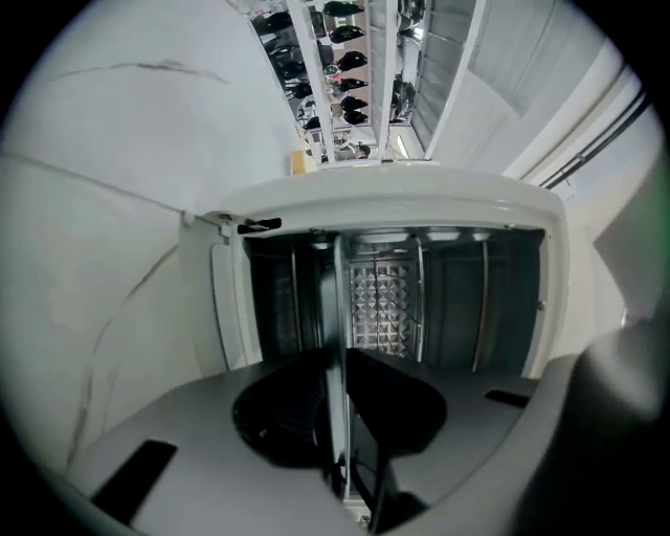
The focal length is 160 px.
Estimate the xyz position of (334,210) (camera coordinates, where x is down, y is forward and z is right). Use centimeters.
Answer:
(-3.0, 7.7, 0.1)

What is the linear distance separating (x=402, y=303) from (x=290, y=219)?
30.4 centimetres

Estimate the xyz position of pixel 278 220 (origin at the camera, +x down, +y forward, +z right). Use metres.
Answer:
(-0.028, 0.081, -0.029)

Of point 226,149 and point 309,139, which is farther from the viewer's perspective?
point 309,139

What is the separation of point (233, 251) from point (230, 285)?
0.02m

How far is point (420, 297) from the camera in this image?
0.31 metres

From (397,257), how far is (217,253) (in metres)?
0.31

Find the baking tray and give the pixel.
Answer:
[337,305]

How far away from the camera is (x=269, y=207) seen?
0.255ft

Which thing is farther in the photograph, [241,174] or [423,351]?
[423,351]

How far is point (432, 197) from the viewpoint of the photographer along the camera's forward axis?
6.8cm

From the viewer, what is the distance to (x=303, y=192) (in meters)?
0.07

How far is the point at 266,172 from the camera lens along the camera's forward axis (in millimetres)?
175

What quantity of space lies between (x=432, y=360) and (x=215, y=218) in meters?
0.40

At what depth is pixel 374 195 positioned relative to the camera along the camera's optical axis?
71 mm

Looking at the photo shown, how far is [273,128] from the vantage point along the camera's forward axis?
184mm

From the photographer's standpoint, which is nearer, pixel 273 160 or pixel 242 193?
pixel 242 193

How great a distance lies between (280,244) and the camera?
12.0 centimetres
